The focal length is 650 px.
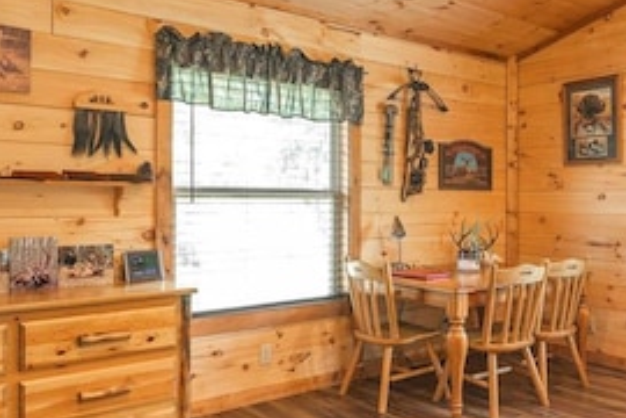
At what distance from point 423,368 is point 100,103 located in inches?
97.2

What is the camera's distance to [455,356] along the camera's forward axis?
3523mm

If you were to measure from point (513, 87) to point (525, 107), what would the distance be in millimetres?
203

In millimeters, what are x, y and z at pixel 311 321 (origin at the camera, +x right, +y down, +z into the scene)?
(20, 723, 4252)

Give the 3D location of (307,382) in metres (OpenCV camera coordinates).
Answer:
(-0.01, 1.10, 4.23)

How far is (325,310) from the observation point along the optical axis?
430cm

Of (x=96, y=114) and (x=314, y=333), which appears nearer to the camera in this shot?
(x=96, y=114)

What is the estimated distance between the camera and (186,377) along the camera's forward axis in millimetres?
3226

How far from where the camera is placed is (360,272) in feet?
12.5

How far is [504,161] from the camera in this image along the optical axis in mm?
5186

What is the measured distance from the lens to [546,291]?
3.68 metres

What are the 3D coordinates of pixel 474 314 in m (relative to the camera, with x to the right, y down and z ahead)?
(1.08, 0.70, 4.21)

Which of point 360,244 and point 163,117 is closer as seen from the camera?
point 163,117

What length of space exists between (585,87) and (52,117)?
3.48 metres

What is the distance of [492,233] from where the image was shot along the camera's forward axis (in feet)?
16.8

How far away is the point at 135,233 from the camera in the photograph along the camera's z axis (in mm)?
3679

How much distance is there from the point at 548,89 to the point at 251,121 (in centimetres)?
238

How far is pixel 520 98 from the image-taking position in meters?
5.13

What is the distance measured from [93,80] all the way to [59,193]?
603 mm

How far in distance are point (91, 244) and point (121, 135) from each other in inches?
22.8
